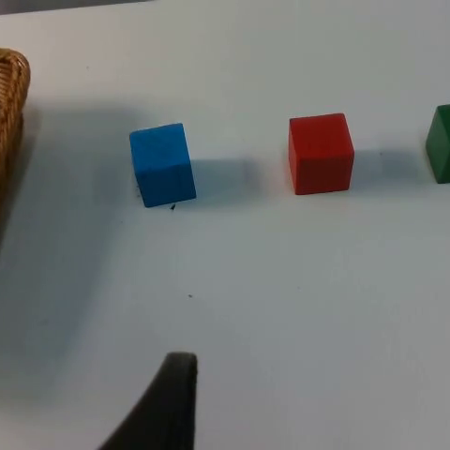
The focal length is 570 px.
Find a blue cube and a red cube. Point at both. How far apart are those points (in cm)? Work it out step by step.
Blue cube: at (158, 149), depth ≈ 49.3 cm
Red cube: at (321, 147), depth ≈ 47.7 cm
Offset in the image plane ≈ 13.7 cm
Depth offset = 49.3 − 47.7 = 1.6 cm
Straight-line distance = √(offset in the image plane² + depth offset²) = √(13.7² + 1.6²) = 13.8 cm
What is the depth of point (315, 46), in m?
0.622
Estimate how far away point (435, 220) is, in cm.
48.6
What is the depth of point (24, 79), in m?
0.538
